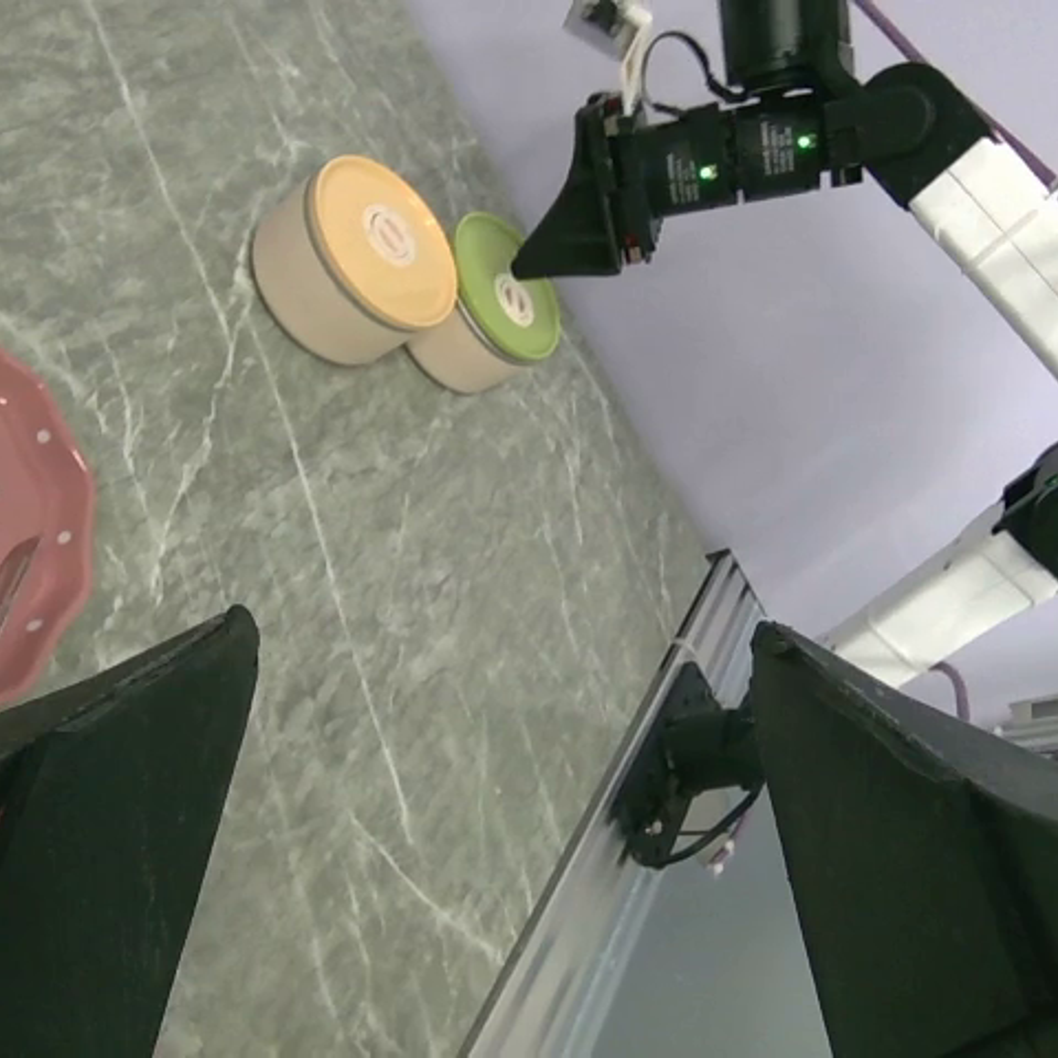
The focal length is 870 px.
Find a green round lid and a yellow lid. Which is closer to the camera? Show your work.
Green round lid: pixel (516, 314), depth ≈ 62.7 cm
Yellow lid: pixel (384, 243), depth ≈ 53.9 cm
Comparison: 53.9 < 62.7
Answer: yellow lid
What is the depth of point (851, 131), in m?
0.48
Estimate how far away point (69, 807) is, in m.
0.09
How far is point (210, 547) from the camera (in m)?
0.46
